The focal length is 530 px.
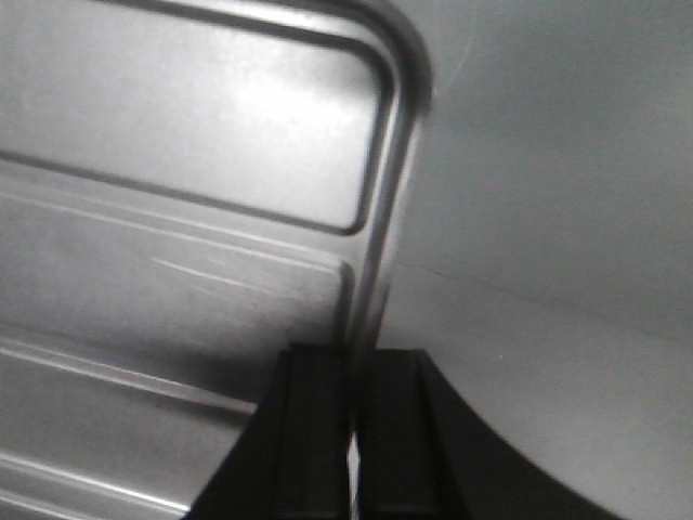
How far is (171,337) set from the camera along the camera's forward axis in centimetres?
12.7

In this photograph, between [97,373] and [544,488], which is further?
[97,373]

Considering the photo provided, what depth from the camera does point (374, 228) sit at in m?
0.115

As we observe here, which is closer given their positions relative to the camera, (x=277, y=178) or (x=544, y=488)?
(x=544, y=488)

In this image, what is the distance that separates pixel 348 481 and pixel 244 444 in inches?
0.65

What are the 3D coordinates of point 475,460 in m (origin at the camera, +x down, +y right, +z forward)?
(0.030, 0.018, 0.074)

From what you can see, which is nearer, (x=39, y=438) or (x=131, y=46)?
(x=131, y=46)

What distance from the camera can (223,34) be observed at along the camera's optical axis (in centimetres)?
10.9

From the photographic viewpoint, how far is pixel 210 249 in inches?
4.73

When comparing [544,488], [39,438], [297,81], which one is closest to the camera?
[544,488]

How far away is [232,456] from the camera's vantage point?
0.255 feet

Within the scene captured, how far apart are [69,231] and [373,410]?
0.258 ft

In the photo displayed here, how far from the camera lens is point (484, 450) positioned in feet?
0.251

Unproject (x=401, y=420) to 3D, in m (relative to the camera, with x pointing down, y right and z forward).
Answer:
(0.030, 0.009, 0.090)

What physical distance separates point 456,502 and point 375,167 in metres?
0.067

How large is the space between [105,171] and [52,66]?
0.078 ft

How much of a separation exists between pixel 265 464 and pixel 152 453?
0.250 feet

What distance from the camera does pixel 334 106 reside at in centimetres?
10.9

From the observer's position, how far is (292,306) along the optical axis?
12.2cm

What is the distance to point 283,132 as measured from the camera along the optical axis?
113mm

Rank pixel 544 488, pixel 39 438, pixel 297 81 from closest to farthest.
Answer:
pixel 544 488
pixel 297 81
pixel 39 438

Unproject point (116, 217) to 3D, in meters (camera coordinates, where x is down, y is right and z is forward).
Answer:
(-0.006, -0.051, 0.119)

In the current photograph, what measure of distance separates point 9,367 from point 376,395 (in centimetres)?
9.7
